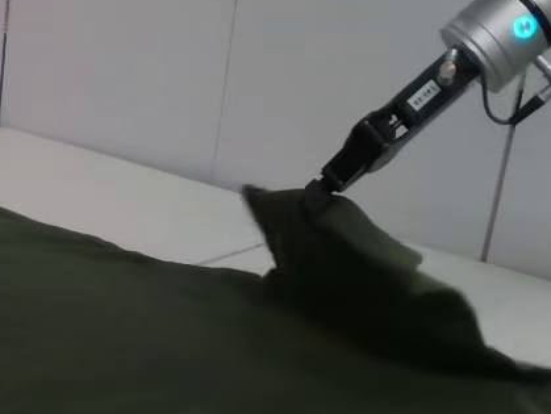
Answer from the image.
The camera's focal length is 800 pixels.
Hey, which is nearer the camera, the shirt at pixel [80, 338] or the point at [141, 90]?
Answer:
The shirt at pixel [80, 338]
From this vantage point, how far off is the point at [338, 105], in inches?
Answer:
37.7 in
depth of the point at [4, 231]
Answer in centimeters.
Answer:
72.8 cm
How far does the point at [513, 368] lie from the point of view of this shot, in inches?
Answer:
22.6 in
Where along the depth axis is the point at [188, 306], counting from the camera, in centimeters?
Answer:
62.7 cm
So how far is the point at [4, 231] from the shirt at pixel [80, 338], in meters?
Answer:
0.224 m
